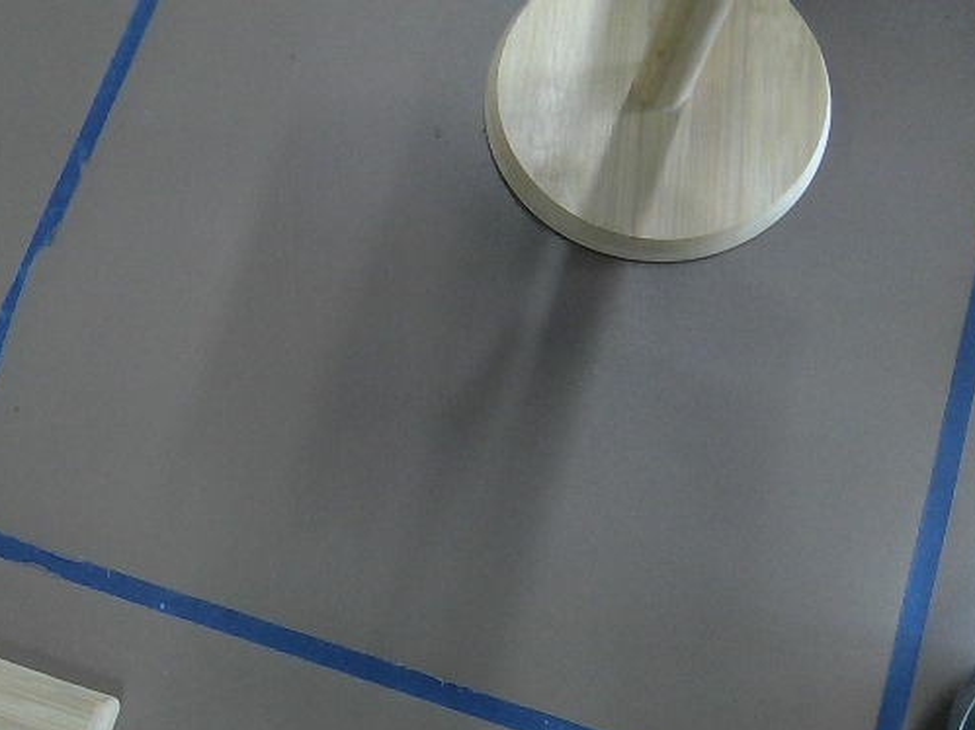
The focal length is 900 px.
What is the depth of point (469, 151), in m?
0.41
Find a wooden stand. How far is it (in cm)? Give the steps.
Location: (657, 127)
Edges: (489, 130), (827, 130)
Size in the image = 827 - 489 = 338 px
True size ~ 14.6 cm
Depth = focal length * true size / size in the image = 900 * 14.6 / 338 = 38.9 cm
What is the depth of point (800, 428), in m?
0.38
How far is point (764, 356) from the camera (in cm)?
38.3
